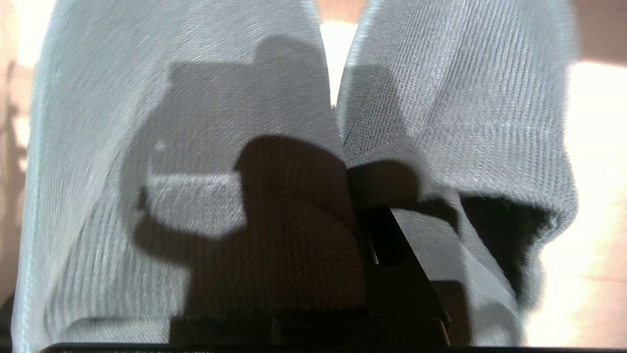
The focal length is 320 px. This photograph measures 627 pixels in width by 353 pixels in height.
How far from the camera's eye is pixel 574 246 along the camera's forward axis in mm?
482

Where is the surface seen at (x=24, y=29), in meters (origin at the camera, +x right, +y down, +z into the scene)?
(-0.405, -0.204, 0.436)

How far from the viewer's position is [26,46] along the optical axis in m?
0.44

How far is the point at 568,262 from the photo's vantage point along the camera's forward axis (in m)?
0.49

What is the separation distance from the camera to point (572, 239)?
481mm

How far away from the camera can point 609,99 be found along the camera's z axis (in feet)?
1.48

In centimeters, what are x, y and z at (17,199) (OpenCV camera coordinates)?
(-44.2, 3.5, 46.3)

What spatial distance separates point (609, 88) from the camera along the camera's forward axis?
0.45 m

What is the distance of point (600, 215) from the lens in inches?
18.71

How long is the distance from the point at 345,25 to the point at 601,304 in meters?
0.59

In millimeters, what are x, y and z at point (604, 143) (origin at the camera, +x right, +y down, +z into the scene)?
(428, -48, 460)

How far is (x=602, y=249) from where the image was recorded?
483 mm

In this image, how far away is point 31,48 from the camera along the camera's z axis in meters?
0.44
